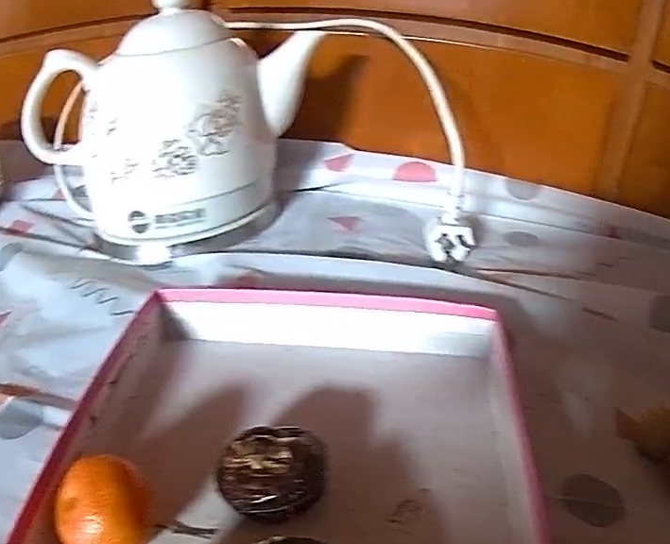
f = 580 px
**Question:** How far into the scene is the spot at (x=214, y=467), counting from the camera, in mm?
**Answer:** Relative to the camera, the spot at (x=214, y=467) sits at a depth of 235 millimeters.

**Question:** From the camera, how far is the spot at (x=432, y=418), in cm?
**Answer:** The spot at (x=432, y=418) sits 26.1 centimeters from the camera.

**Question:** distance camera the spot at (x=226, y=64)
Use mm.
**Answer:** The camera sees the spot at (x=226, y=64) at a depth of 383 millimeters.

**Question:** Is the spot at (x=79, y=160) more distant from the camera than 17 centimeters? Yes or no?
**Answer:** Yes.

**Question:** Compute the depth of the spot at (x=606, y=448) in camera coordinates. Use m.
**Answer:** The camera is separated from the spot at (x=606, y=448) by 0.249 meters.

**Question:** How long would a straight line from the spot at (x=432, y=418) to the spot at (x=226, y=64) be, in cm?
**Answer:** The distance of the spot at (x=432, y=418) from the spot at (x=226, y=64) is about 27.6 centimeters.

